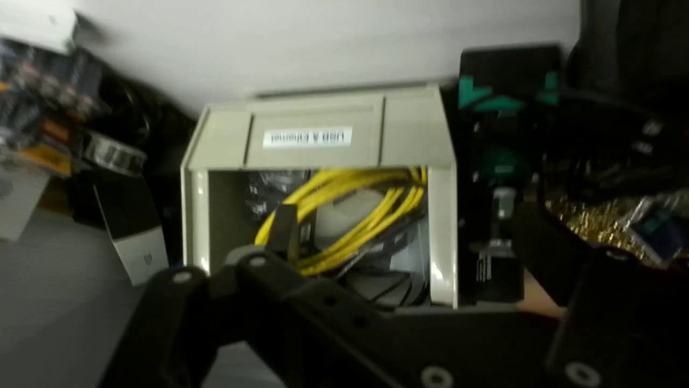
> How far is point 422,220 beyond the beige open-front bin seen at 220,140 as seen from the camera?
A: 6 cm
B: 3 cm
A
> Point 299,279 is how far from the camera?
A: 5 cm
B: 10 cm
B
> From the camera, how far is point 18,121?
A: 103 cm
B: 53 cm
C: 27 cm
D: 14 cm
C
> how far away is point 118,366 from the camera in this shot
A: 8 cm
B: 4 cm
A
> Give me the range from the camera to point 85,84.
A: 84 cm
B: 50 cm
C: 30 cm
C
> how far away is point 350,299 from the camera in this shot
A: 20 cm
B: 2 cm
C: 9 cm
D: 4 cm
C
> What's the depth of point 134,274 in this frame?
A: 82 cm
B: 46 cm
B
> Find the real distance, not the image one, between point 85,84 and the beige open-front bin seen at 220,140.
A: 3 cm
B: 5 cm
C: 11 cm
D: 7 cm
C
